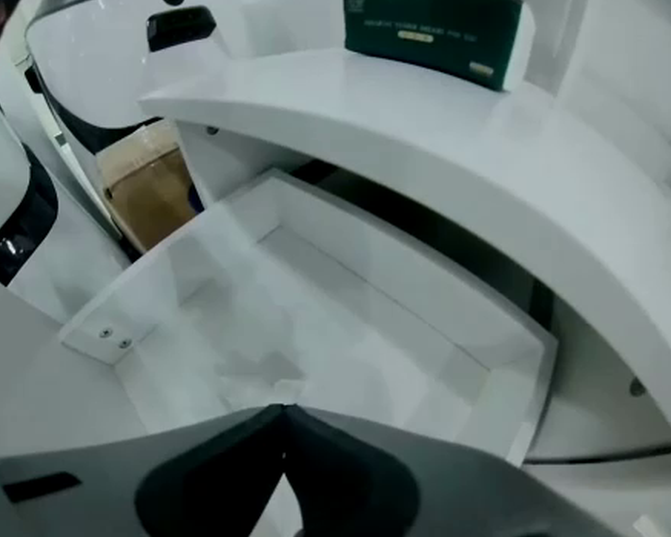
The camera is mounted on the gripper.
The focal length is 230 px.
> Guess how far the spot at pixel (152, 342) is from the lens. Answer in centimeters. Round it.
~20 centimeters
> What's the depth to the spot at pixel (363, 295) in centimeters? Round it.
~26 centimeters
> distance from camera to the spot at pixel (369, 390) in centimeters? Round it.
~20 centimeters
